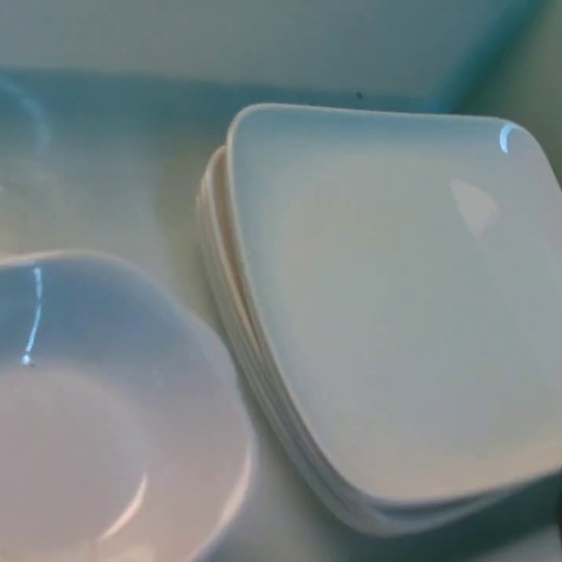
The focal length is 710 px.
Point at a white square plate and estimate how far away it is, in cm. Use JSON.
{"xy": [422, 313], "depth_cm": 37.8}
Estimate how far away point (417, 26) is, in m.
0.449
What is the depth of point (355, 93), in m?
0.490
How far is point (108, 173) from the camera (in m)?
0.383
